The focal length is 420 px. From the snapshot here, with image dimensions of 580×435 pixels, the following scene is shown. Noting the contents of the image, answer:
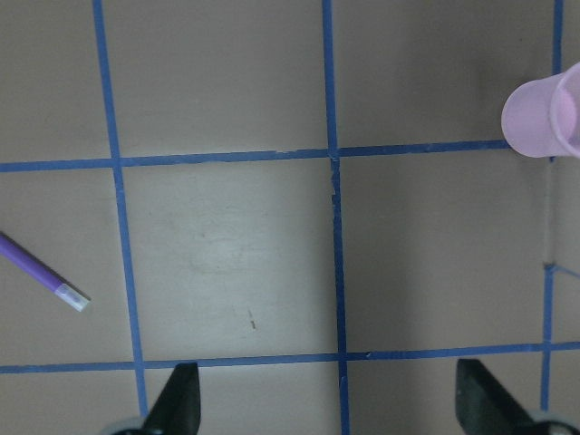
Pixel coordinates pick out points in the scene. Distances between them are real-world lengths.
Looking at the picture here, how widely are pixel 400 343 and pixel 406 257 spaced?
10.4cm

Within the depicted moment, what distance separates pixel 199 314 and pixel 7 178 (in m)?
0.26

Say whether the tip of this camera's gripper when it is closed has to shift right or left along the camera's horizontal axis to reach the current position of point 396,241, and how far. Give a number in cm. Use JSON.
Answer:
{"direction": "right", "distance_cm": 10.6}

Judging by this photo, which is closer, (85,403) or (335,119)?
(335,119)

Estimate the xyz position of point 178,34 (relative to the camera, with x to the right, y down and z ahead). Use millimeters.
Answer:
(-120, -195, 444)

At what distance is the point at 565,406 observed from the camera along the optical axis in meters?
0.51

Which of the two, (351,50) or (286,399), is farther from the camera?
(286,399)

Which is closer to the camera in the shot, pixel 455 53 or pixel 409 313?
pixel 455 53

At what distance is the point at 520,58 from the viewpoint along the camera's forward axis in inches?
17.59

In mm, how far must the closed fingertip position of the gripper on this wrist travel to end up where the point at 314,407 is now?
387

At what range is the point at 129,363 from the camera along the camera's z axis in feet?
1.64

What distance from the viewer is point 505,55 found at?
1.465ft

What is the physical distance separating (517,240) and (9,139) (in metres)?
0.58

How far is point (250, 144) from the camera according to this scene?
46.1 cm

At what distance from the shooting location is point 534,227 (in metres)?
0.47

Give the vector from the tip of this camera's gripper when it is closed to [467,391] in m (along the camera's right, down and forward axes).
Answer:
(0.044, -0.002, -0.025)

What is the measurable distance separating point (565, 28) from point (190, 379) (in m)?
0.51

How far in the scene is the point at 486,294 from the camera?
48.6 centimetres

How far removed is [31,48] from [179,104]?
0.17 m

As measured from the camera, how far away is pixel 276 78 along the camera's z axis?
1.478ft

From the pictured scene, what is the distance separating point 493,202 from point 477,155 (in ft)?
0.18

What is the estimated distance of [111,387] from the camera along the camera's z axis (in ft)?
1.66

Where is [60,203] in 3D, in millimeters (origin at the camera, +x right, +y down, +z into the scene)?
(-261, -18, 472)

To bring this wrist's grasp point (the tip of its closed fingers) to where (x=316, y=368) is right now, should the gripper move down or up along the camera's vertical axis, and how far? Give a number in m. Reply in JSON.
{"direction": "down", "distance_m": 0.120}

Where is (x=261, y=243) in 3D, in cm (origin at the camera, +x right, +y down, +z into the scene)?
(-3.5, 2.7, 47.8)
